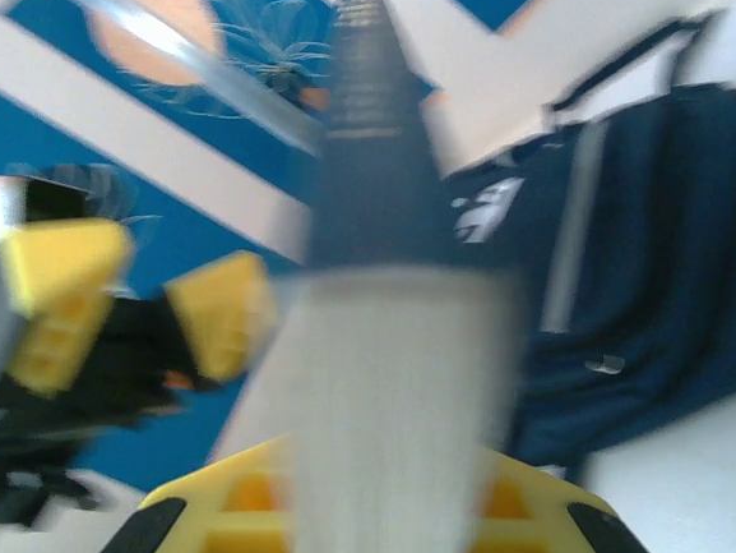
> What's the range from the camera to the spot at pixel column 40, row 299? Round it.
Roughly 16 cm.
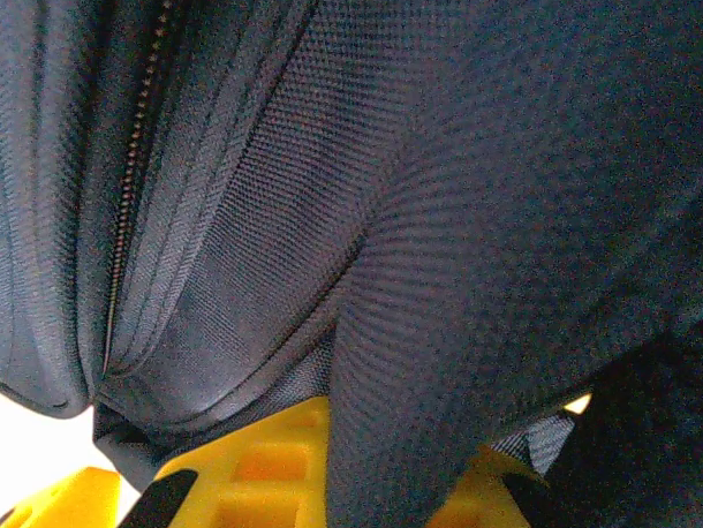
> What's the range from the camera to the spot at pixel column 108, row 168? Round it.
Roughly 8 cm.
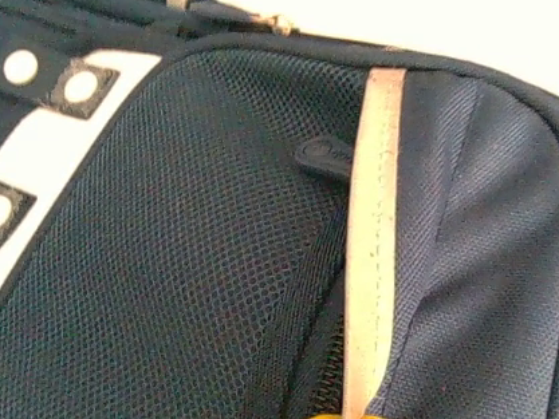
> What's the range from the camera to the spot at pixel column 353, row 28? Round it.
Roughly 49 cm.
